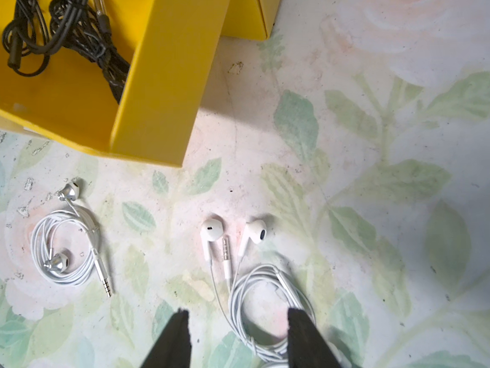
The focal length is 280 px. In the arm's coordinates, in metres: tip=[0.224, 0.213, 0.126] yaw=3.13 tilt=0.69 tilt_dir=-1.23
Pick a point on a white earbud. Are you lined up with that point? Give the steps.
White earbud: pixel (211, 232)
Where the gripper would land if lowered vertically: (275, 266)
Error right in the image ≈ -0.048 m
Error up in the image ≈ 0.020 m
Image right, in the arm's axes = (cos(yaw), sin(yaw)) = (cos(3.13), sin(3.13)) = (-1.000, 0.012)
Image up, in the arm's axes = (-sin(yaw), cos(yaw)) = (-0.012, -1.000)
Move = error right * image right + error up * image up = -0.048 * (-1.000, 0.012) + 0.020 * (-0.012, -1.000) = (0.048, -0.021) m
Goal = tip + move = (0.224, 0.213) + (0.048, -0.021) = (0.272, 0.192) m
Length of the move = sqrt(0.048^2 + (-0.021)^2) = 0.052 m
Lined up (within 0.02 m)? 0.052 >= 0.02, so no
